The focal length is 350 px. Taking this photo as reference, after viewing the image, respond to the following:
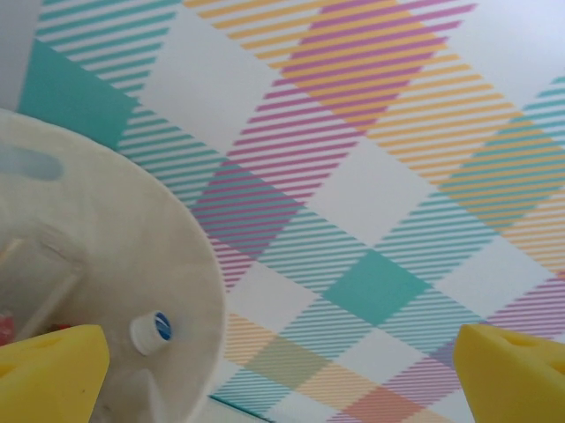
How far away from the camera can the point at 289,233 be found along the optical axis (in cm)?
35.7

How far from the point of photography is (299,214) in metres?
0.34

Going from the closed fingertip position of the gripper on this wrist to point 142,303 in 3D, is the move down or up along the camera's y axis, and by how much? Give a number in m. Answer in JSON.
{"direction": "down", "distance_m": 0.050}

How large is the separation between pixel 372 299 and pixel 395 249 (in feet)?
0.24

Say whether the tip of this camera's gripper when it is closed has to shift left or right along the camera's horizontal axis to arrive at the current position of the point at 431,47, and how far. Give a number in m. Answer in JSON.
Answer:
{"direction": "right", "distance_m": 0.114}

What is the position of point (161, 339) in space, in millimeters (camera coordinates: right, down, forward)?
(-93, 102, 278)

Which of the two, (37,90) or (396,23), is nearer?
(396,23)

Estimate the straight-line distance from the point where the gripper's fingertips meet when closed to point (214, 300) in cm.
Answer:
17.1

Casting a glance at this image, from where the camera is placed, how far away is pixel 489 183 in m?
0.31

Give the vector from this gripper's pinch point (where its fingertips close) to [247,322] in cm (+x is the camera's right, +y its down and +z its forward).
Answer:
(-3.8, 10.2, 33.9)

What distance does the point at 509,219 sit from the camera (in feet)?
1.08

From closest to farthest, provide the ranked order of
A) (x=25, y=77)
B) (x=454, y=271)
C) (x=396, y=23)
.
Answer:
(x=396, y=23), (x=25, y=77), (x=454, y=271)

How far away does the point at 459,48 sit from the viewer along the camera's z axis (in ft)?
0.84

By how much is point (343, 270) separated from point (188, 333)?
18.1cm

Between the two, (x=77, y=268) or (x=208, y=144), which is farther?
(x=77, y=268)

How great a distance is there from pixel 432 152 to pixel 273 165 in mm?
139

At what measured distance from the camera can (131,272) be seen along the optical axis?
329 millimetres

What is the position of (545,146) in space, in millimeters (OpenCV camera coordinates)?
(226, -56, 290)

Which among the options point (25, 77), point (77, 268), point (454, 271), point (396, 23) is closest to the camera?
point (396, 23)

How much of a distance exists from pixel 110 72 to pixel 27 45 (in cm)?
6.6

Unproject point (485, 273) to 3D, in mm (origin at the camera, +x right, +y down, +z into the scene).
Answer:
(222, 65, 366)

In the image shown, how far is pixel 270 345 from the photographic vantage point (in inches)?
17.85

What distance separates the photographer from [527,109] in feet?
0.90

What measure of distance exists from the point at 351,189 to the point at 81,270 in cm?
27.9

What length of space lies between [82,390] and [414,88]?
283mm

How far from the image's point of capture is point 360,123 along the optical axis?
291 mm

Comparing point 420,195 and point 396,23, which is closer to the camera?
point 396,23
